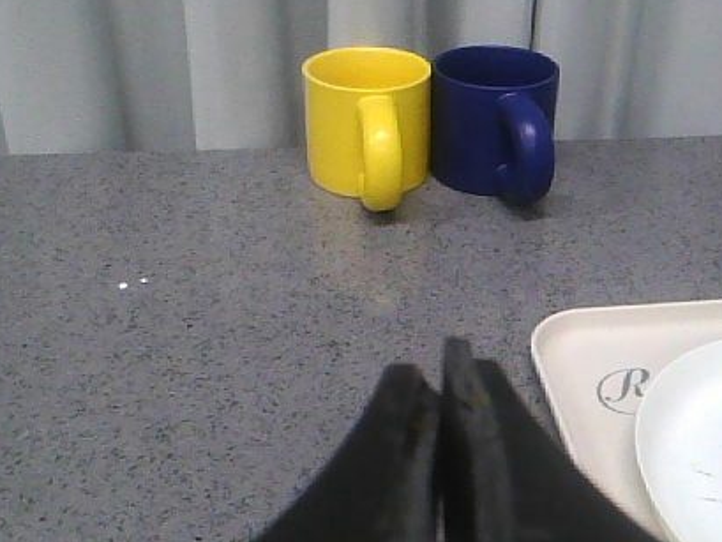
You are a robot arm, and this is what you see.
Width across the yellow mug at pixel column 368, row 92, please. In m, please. 0.086 m
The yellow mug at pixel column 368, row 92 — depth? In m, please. 0.561 m
